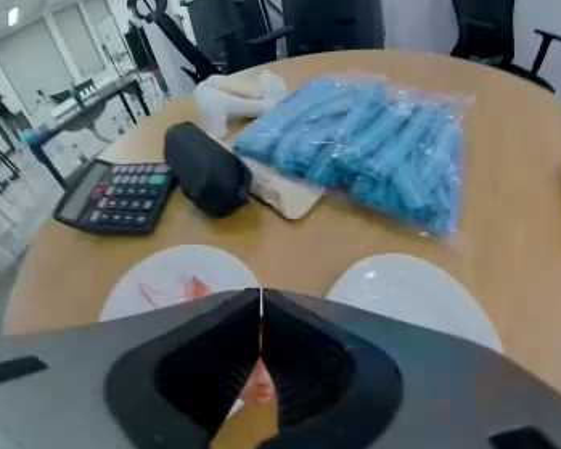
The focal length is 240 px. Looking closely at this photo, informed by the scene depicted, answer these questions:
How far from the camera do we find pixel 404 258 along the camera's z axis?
0.183m

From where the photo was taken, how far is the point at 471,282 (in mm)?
174

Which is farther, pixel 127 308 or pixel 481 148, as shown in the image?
pixel 481 148

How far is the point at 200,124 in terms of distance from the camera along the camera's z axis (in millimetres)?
395

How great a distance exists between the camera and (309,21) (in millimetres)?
1044

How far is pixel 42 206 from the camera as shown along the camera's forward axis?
67.55 inches

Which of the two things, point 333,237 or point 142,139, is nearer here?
point 333,237

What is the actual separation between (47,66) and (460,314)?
19.198 ft

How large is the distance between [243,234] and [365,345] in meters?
0.183

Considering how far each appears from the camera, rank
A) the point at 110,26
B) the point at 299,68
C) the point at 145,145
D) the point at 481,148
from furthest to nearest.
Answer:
1. the point at 110,26
2. the point at 299,68
3. the point at 145,145
4. the point at 481,148

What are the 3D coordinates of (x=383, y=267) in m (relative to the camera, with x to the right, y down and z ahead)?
(0.078, 0.035, 0.183)

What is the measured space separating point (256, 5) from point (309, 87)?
1.573 m

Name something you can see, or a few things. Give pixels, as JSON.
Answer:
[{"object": "pink shrimp", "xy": [256, 388]}]

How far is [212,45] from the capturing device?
1316mm

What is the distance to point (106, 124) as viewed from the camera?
1.693 meters

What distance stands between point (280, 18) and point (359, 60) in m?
1.490

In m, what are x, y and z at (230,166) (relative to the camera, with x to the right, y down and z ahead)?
(-0.046, -0.052, 0.213)

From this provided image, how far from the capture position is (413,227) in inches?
8.32
